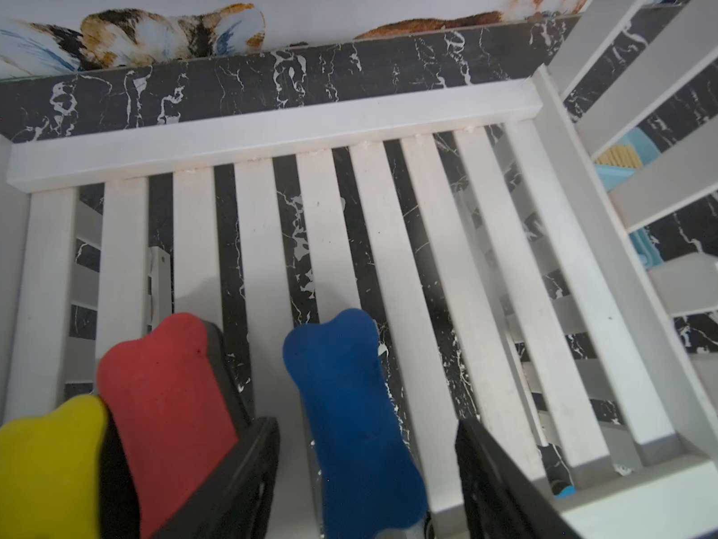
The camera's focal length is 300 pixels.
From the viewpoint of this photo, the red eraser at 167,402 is 10.6 cm away.
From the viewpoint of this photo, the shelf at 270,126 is 15.3 cm away.
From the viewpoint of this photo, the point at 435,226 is 15.0 cm away.
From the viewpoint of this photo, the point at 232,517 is 6.5 cm away.
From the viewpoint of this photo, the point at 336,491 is 10.0 cm away.
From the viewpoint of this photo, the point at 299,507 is 11.3 cm away.
